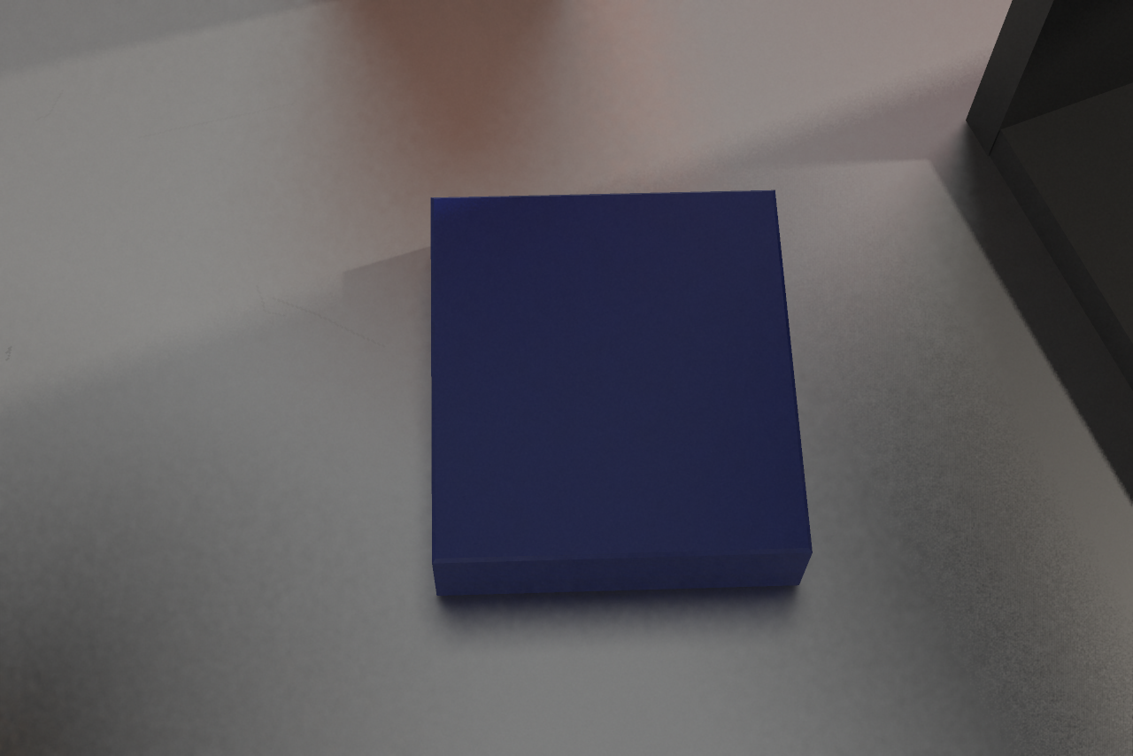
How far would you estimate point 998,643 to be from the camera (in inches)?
15.00

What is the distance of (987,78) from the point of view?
0.421 metres

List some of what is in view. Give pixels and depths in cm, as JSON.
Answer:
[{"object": "box", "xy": [612, 395], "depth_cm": 38.1}]

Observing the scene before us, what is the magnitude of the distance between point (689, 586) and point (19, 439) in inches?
6.05

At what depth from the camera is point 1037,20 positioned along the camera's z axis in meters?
0.390

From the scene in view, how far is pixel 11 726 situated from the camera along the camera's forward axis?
0.369 m

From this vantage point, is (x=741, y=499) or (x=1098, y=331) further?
(x=1098, y=331)

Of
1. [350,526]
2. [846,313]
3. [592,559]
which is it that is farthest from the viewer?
[846,313]

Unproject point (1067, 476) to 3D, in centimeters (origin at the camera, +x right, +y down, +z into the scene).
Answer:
(11.3, 2.2, 39.8)

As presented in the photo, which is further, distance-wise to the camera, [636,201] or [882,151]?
[882,151]

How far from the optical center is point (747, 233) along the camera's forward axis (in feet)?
1.309

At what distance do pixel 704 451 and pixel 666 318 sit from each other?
3.3 centimetres

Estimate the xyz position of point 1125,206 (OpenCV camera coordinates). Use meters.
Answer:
(0.131, -0.040, 0.416)

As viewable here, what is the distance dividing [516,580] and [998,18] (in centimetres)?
19.8

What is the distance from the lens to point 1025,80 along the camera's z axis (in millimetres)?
408

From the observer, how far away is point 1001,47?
40.9 centimetres

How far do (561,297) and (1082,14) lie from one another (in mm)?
131

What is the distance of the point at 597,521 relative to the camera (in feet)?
1.207
